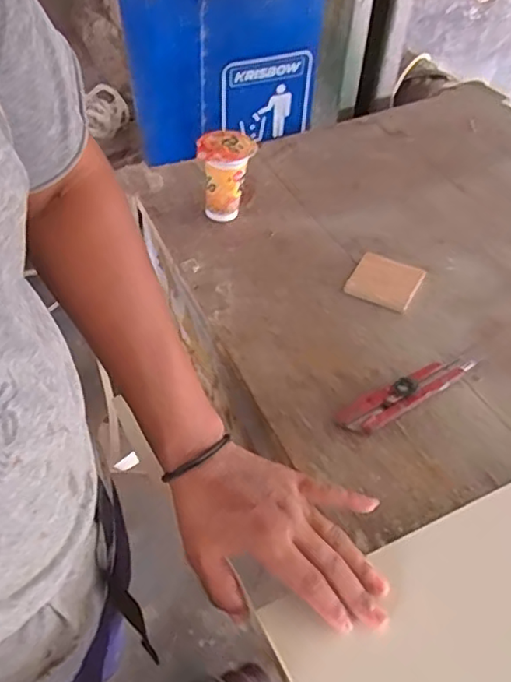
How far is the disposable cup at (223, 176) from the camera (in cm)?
73.9
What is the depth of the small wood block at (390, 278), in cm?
66.2
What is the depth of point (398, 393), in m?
0.55
